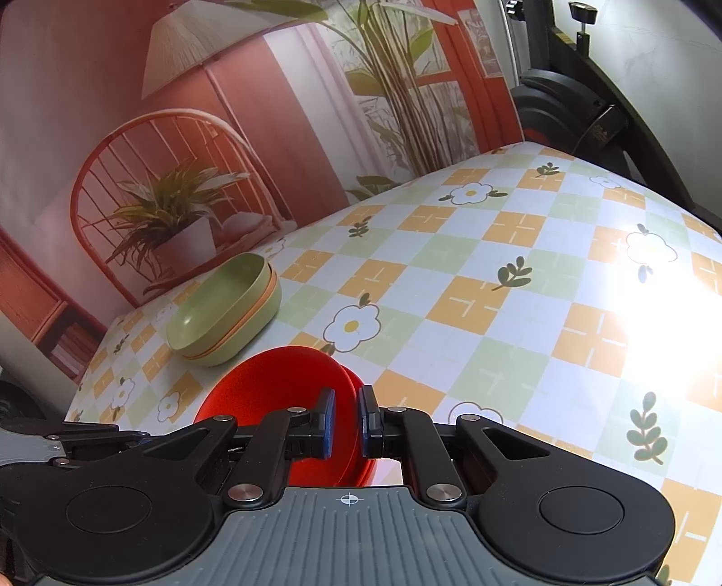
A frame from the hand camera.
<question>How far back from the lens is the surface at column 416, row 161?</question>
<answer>Around 23.3in.</answer>
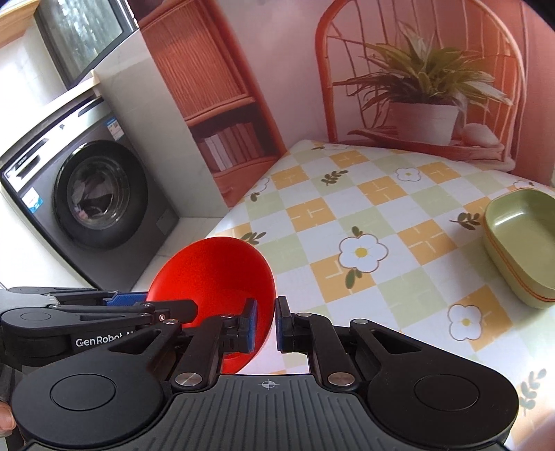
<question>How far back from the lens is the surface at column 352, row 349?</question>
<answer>Around 3.2in.</answer>
